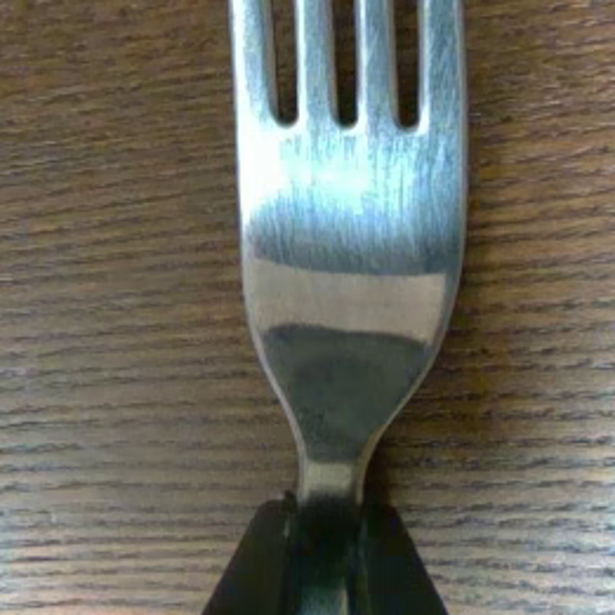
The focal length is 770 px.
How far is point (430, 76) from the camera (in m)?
0.083
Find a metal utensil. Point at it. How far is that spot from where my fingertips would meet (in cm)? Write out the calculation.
Where the fingertips would meet: at (321, 541), depth ≈ 9.5 cm
Metal utensil: at (354, 184), depth ≈ 8.5 cm
Ahead = object depth − fingertip depth = 8.5 − 9.5 = -1.0 cm
Right of the fingertips ≈ 0.4 cm
Down from the fingertips ≈ -4.3 cm
Straight-line distance = √(ahead² + right² + down²) = √((-1.0)² + 0.4² + (-4.3)²) = 4.4 cm
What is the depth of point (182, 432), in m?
0.100
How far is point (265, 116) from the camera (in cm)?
8.6
